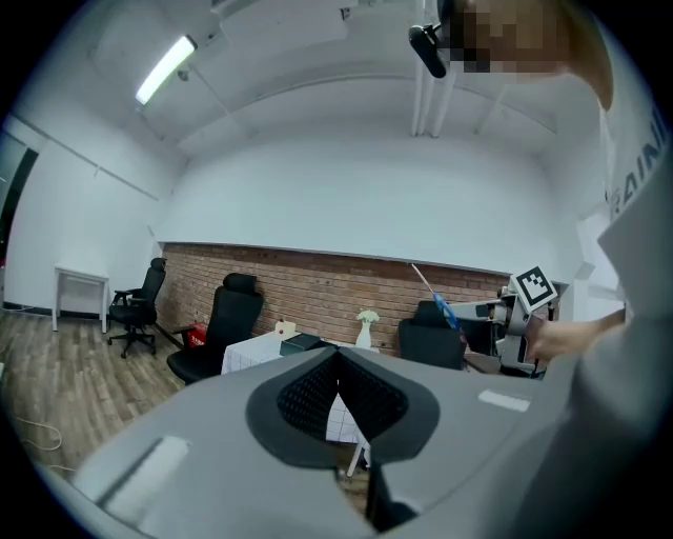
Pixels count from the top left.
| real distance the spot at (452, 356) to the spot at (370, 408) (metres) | 1.2 |
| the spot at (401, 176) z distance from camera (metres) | 1.2 |
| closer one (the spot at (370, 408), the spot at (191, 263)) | spot at (370, 408) |
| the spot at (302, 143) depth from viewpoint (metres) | 1.5 |
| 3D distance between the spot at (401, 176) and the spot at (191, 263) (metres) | 2.6 |
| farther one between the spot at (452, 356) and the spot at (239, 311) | spot at (239, 311) |
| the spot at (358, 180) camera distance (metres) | 1.3 |
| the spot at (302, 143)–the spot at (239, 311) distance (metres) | 1.9 |
